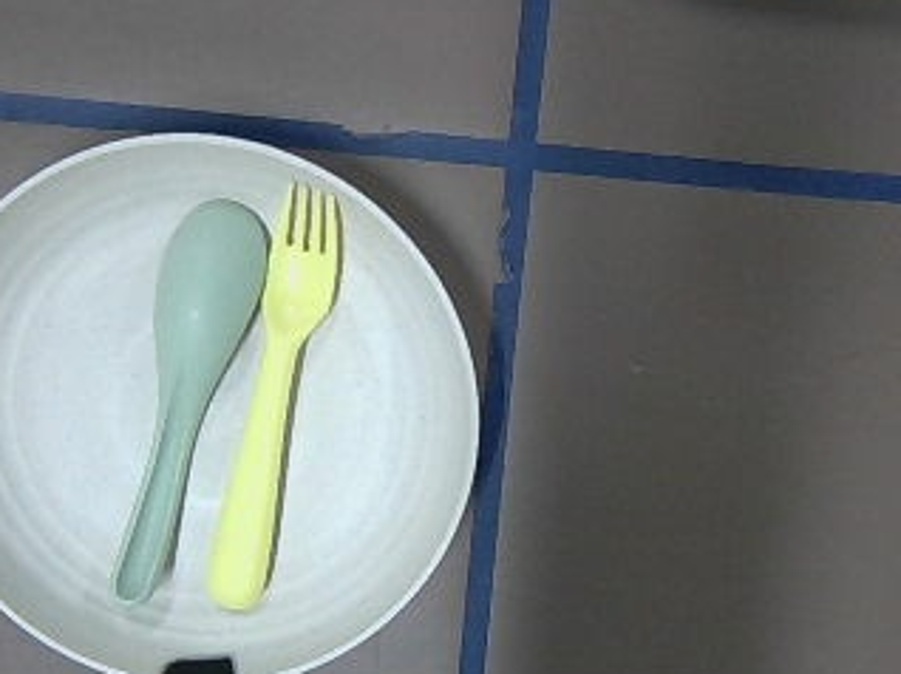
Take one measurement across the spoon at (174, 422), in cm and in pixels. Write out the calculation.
True size: about 15.6 cm
Edges: (130, 602), (230, 201)
Size in the image = sqrt((230 - 130)^2 + (602 - 201)^2) = 413 px
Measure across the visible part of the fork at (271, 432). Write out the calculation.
True size: about 15.8 cm
Edges: (237, 611), (318, 191)
Size in the image = sqrt((318 - 237)^2 + (611 - 191)^2) = 428 px
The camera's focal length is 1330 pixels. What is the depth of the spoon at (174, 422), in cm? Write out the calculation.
Depth = focal length * true size / size in the image = 1330 * 15.6 / 413 = 50.2 cm
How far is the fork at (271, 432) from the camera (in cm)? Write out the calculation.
Depth = focal length * true size / size in the image = 1330 * 15.8 / 428 = 49.1 cm
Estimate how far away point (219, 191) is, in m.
0.48
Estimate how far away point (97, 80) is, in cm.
47.0
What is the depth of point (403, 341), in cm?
48.5
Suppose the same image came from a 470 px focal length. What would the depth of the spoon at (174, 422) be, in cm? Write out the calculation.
Depth = focal length * true size / size in the image = 470 * 15.6 / 413 = 17.8 cm
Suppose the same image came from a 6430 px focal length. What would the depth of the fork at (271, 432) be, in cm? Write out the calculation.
Depth = focal length * true size / size in the image = 6430 * 15.8 / 428 = 237.4 cm
